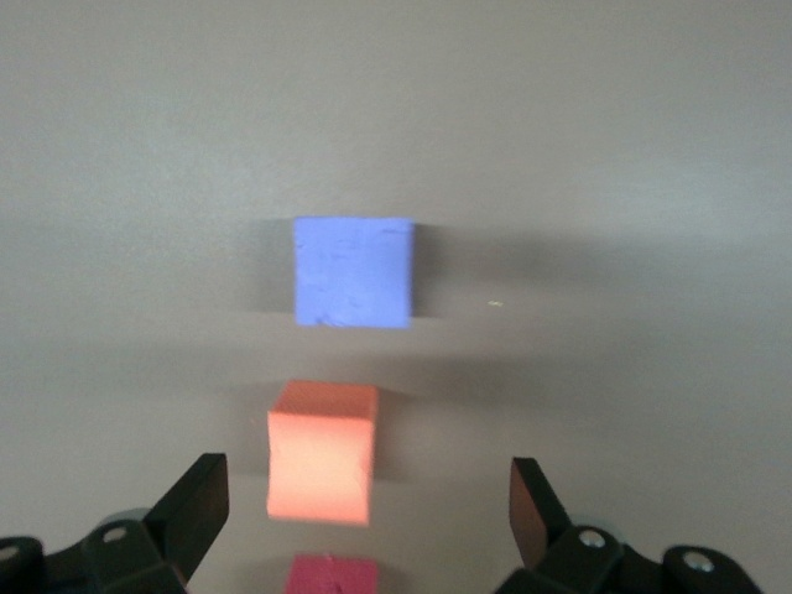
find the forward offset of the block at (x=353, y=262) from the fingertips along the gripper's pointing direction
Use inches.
About 3.7 in
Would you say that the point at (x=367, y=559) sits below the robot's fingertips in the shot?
Yes
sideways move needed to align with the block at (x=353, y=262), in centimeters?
1.4 cm left
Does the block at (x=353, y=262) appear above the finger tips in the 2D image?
Yes
